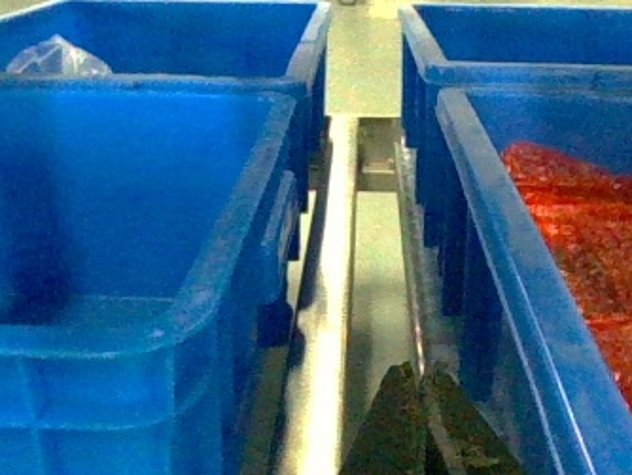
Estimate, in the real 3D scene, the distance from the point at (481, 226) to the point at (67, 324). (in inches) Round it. About 13 in.
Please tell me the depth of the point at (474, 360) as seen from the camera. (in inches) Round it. About 17 in.
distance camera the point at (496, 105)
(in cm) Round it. About 52 cm.
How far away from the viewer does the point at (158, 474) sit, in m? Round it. About 0.25 m.
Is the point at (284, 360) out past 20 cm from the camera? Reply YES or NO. YES.
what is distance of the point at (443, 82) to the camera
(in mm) About 532 mm.
